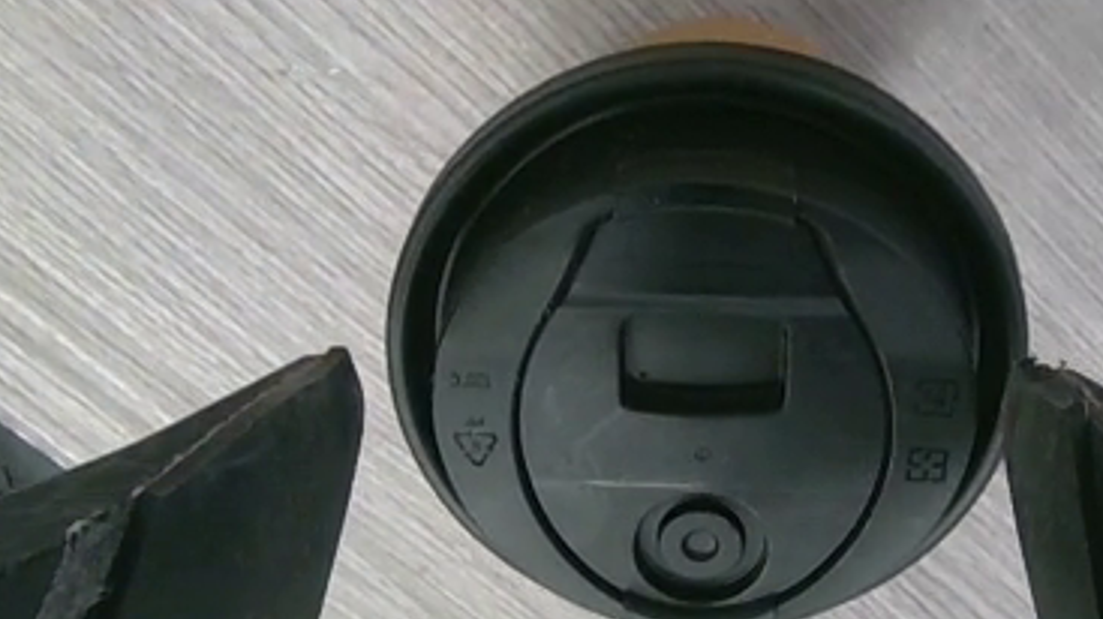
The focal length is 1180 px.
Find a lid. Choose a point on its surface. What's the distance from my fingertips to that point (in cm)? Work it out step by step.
Where the fingertips would meet: pixel (682, 393), depth ~ 14.9 cm
Lid: pixel (710, 329), depth ~ 14.5 cm
Ahead = object depth - fingertip depth = 14.5 - 14.9 = -0.4 cm
Right of the fingertips ~ 0.4 cm
Down from the fingertips ~ -0.8 cm
Total distance = sqrt(ahead**2 + right**2 + down**2) = sqrt((-0.4)**2 + 0.4**2 + (-0.8)**2) = 1.0 cm
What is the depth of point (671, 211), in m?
0.139
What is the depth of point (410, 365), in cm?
15.8
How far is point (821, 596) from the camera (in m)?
0.162
